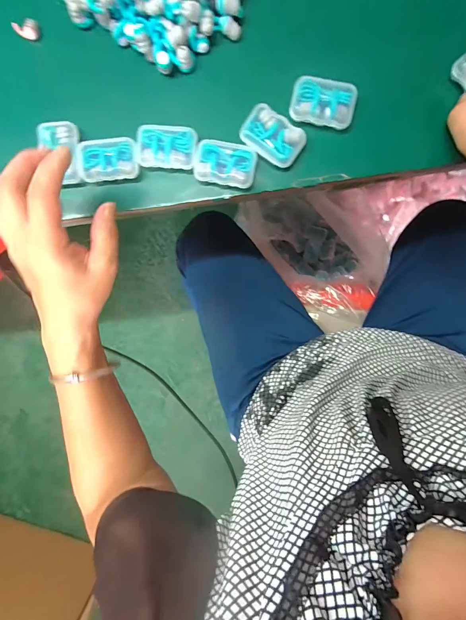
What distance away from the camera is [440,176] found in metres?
0.85

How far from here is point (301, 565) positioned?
0.19m

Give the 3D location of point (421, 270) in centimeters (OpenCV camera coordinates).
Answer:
(30.5, -6.4, 49.0)

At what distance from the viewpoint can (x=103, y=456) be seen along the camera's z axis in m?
0.28

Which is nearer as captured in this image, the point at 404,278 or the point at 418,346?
the point at 418,346

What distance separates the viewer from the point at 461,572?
15.0cm

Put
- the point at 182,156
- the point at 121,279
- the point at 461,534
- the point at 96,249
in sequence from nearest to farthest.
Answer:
the point at 461,534, the point at 96,249, the point at 182,156, the point at 121,279

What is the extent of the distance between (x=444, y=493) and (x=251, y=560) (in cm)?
13.0

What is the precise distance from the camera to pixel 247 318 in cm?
49.7

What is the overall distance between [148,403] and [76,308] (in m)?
0.94

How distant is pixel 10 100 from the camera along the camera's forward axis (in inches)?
13.09

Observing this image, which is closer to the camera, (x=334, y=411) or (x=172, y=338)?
(x=334, y=411)

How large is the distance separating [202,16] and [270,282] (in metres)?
0.32

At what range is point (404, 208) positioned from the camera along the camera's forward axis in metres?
0.83

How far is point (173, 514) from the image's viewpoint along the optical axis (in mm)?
264

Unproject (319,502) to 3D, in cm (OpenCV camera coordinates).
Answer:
(6.2, 13.9, 21.8)

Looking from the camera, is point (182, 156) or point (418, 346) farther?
point (418, 346)

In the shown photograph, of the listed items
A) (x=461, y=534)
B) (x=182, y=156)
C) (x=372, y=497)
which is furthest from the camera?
(x=182, y=156)

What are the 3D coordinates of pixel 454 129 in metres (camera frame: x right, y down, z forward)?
(0.191, -0.156, 0.261)

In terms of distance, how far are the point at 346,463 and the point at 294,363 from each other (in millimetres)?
169

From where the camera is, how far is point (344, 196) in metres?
0.80

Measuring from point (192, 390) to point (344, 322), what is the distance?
72.9cm

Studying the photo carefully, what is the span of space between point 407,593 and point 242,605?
89 millimetres
